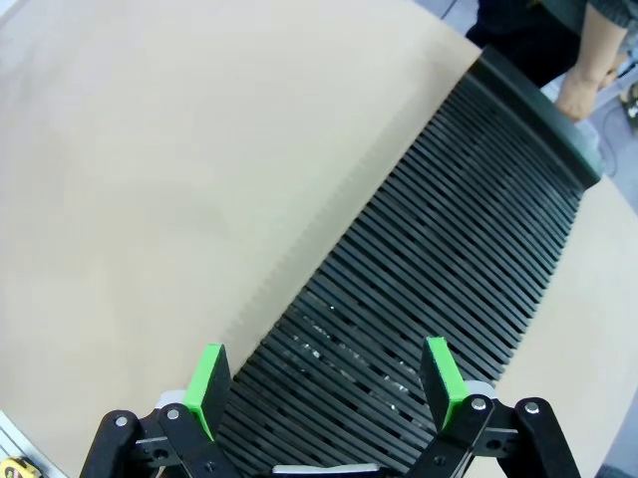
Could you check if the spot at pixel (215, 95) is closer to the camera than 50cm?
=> yes
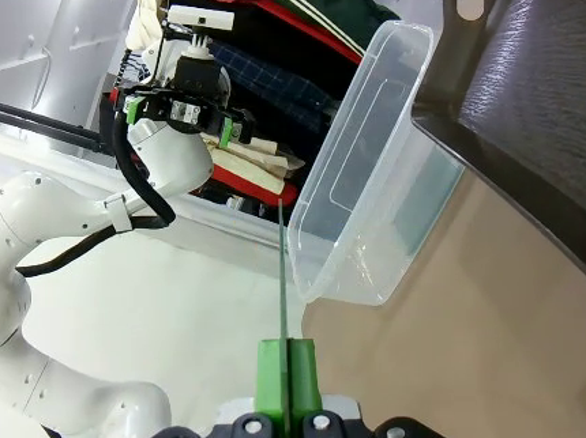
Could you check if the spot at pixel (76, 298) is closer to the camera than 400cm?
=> yes
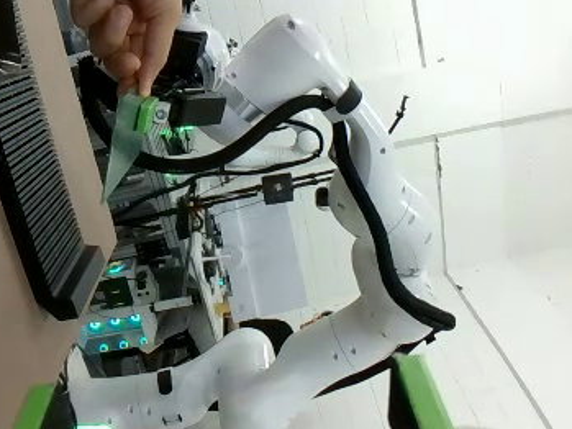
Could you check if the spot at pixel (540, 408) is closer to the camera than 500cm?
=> yes
